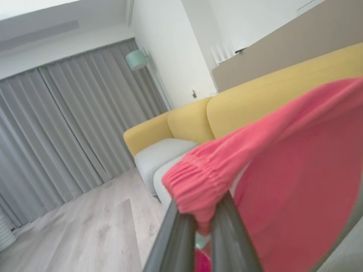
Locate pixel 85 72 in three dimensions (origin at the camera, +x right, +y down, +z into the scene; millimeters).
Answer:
(-1532, -1013, 3138)

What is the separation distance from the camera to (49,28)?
2707 mm

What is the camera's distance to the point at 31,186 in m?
2.91

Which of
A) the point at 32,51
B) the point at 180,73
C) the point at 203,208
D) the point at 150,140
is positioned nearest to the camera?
the point at 203,208

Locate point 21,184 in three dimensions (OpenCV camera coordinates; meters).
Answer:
(-2.372, 0.731, 2.872)

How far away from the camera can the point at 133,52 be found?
9.208ft

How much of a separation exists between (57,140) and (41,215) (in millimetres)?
1178

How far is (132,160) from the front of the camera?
3349 millimetres

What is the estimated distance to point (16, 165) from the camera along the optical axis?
2.86 metres

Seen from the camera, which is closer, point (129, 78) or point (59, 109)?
point (59, 109)

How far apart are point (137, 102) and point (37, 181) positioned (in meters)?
1.98

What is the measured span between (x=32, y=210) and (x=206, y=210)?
12.442 feet

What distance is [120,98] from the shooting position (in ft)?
10.82

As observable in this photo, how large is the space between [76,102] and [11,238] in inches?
78.19

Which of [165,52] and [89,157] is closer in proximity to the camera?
[165,52]

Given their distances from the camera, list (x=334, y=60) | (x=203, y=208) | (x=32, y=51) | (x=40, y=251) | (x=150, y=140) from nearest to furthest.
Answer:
(x=203, y=208), (x=334, y=60), (x=40, y=251), (x=150, y=140), (x=32, y=51)

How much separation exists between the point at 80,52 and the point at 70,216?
2.42 m

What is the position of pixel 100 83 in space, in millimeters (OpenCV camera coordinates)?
(-1312, -873, 3207)

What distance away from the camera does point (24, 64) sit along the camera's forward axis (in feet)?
9.32

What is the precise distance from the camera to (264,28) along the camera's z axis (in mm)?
1295

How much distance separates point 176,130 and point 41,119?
2144 millimetres

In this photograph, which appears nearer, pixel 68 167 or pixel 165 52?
pixel 165 52

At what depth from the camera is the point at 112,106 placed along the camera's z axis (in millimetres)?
3260
